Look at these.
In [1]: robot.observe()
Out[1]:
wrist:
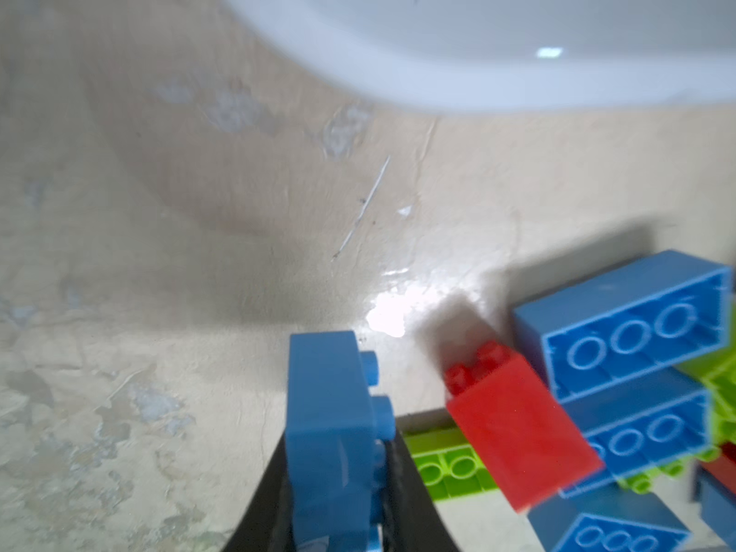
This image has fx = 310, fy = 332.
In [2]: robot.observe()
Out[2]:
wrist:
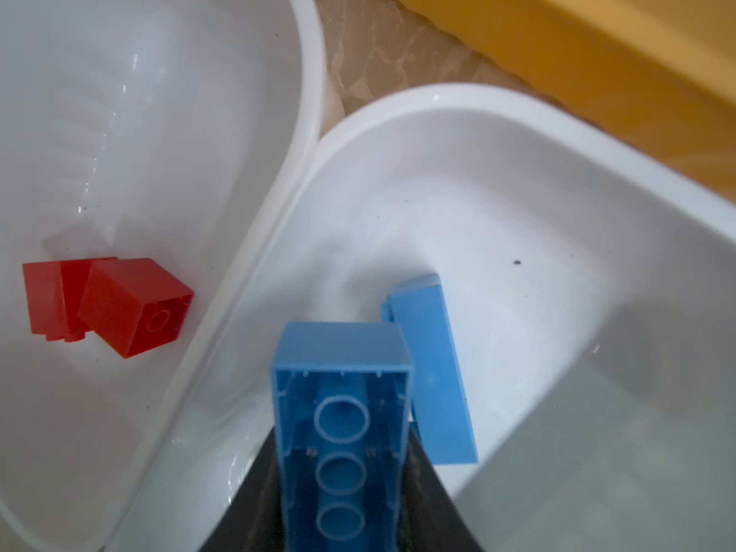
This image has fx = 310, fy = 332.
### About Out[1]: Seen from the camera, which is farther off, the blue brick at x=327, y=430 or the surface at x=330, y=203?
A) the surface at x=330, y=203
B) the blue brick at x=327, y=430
A) the surface at x=330, y=203

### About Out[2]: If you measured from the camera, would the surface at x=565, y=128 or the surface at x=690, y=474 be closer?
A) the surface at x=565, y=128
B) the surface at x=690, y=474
A) the surface at x=565, y=128

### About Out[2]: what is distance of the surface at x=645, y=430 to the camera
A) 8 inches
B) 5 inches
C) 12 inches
B) 5 inches

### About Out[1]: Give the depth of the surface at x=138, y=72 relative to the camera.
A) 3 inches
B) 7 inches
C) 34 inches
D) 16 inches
A) 3 inches

